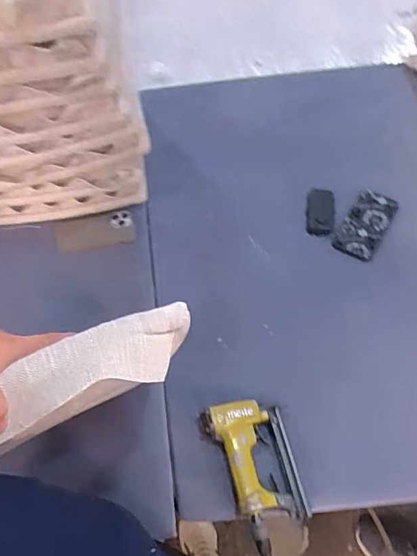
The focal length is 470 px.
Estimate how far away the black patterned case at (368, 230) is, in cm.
95.9
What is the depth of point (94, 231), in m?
0.97
